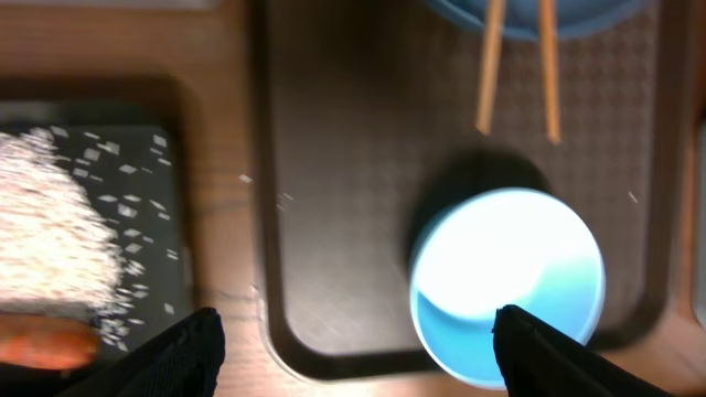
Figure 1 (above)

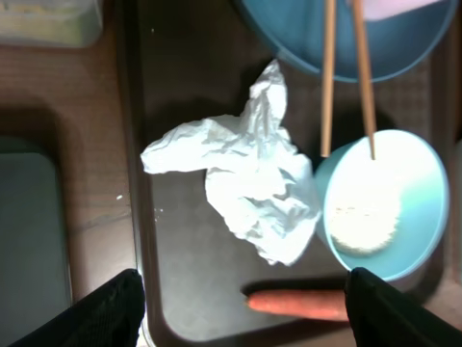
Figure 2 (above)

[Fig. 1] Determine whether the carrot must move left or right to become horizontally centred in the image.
right
